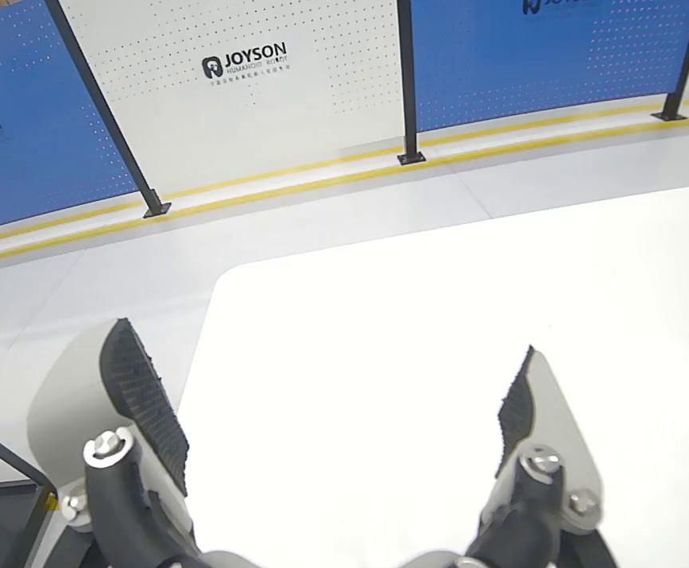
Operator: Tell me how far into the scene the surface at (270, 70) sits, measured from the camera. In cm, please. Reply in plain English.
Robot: The estimated depth of the surface at (270, 70) from the camera is 190 centimetres.
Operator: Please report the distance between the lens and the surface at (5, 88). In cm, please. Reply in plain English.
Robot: Along the camera's viewing axis, the surface at (5, 88) is 186 centimetres out.
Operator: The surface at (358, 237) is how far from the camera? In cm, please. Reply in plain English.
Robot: The distance from the camera to the surface at (358, 237) is 173 centimetres.
